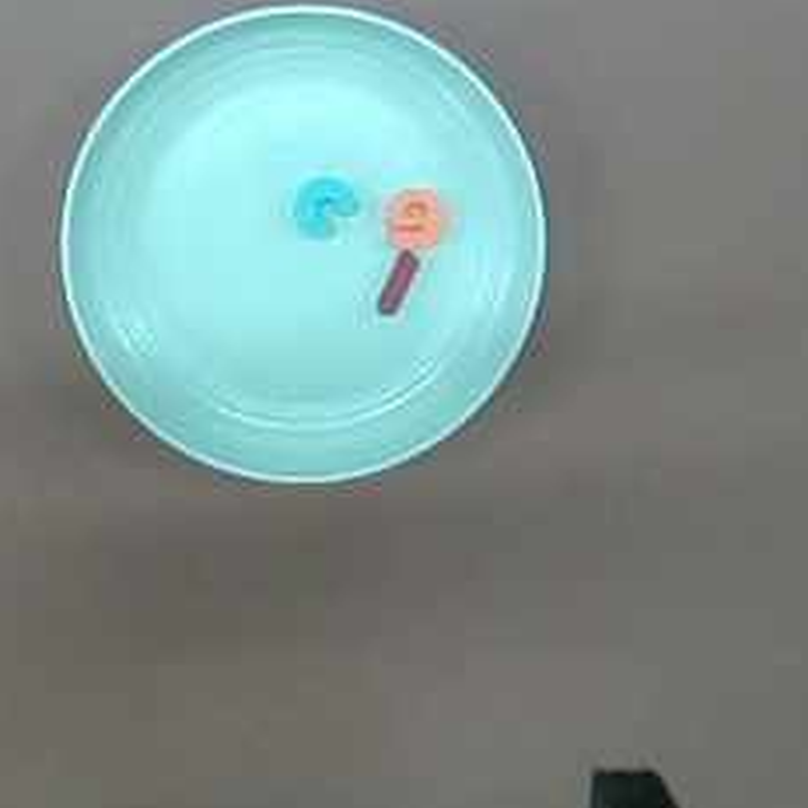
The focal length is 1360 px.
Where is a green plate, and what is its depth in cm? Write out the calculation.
Location: (225, 299)
Opposite edges: (64, 244), (543, 244)
Span in pixels = 543 − 64 = 479 px
Actual span ≈ 19.5 cm
Distance from the camera = focal length × actual span ÷ span in pixels = 1360 × 19.5 ÷ 479 = 55.4 cm
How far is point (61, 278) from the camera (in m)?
0.580
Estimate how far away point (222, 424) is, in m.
0.575
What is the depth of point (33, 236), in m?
0.577
